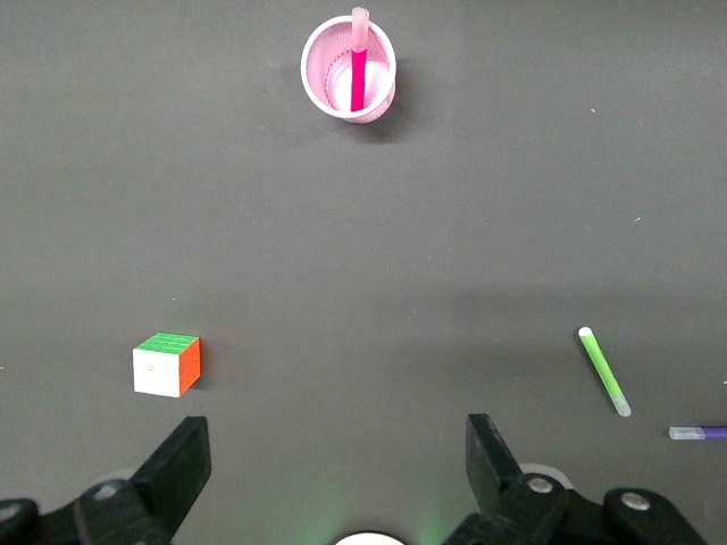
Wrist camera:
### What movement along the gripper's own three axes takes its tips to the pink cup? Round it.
Left 1 in; up 11 in; forward 12 in.

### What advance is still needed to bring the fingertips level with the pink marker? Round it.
10 in.

